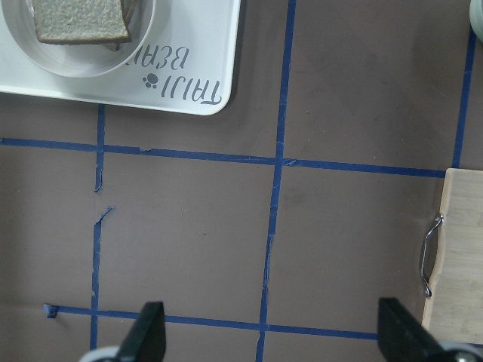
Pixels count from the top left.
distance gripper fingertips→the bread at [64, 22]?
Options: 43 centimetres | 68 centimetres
43 centimetres
